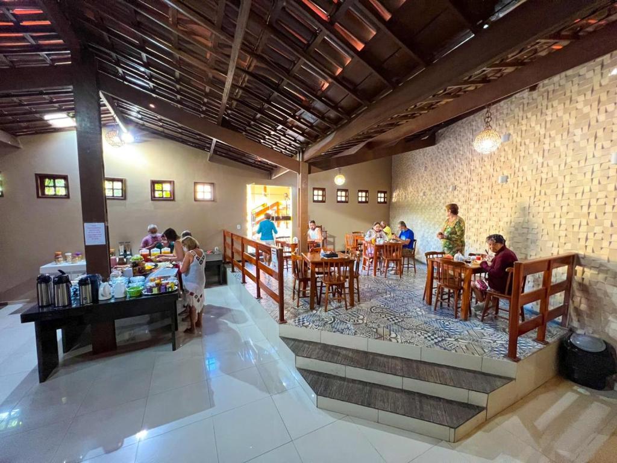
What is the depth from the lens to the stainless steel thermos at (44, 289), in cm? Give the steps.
Edges: (43, 274), (44, 308)
True size parallel to the image plane ≈ 39.8 cm
Apparent size = √((44 − 43)² + (308 − 274)²) = 34 px
Focal length ≈ 230 px
Distance from the camera = focal length × true size / apparent size = 230 × 39.8 / 34 = 269.2 cm
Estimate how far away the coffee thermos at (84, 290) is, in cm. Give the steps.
Edges: (83, 276), (86, 305)
True size parallel to the image plane ≈ 35.5 cm
Apparent size = √((86 − 83)² + (305 − 276)²) = 29 px
Distance from the camera = focal length × true size / apparent size = 230 × 35.5 / 29 = 281.6 cm
